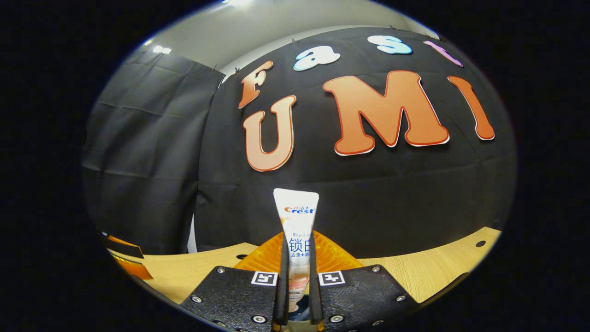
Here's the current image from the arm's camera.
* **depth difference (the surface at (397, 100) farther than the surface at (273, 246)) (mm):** 193
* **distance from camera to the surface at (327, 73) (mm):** 419
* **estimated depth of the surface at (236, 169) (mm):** 627
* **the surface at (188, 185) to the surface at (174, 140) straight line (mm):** 282
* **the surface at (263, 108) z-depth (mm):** 571
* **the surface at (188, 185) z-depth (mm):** 594
